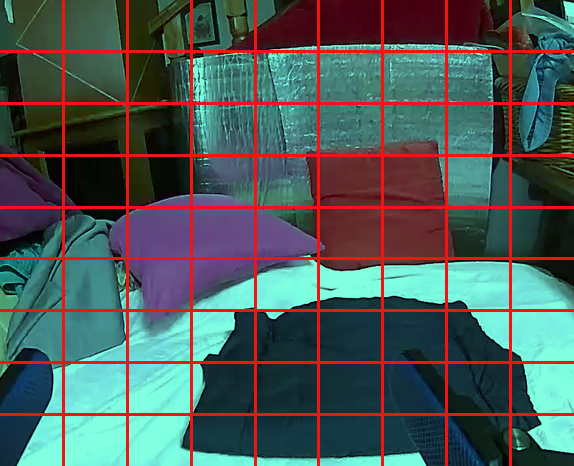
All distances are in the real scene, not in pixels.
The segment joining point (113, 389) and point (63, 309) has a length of twenty-four centimetres.
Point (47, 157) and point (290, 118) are seventy-seven centimetres apart.
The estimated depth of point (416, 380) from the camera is ten centimetres.
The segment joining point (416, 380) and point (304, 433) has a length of forty-four centimetres.
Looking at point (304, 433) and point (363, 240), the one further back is point (363, 240).
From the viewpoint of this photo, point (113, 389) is sixty-three centimetres away.
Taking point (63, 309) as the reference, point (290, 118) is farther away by forty-eight centimetres.
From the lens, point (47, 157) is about one hundred ten centimetres away.
